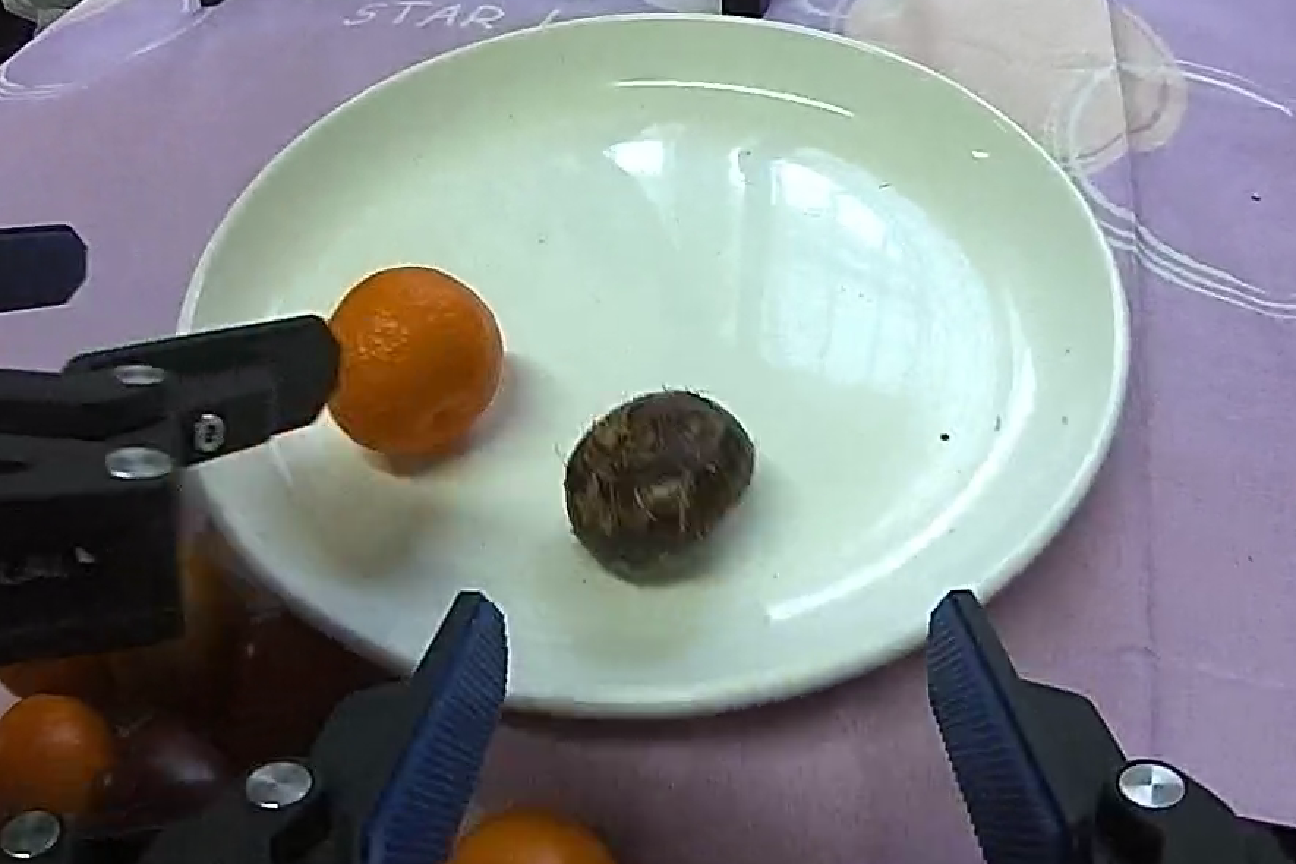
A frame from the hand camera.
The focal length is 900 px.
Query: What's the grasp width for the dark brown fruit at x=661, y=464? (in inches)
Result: 1.6
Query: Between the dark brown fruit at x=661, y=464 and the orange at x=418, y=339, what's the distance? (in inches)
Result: 2.4
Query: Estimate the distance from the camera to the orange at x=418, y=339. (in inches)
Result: 7.6
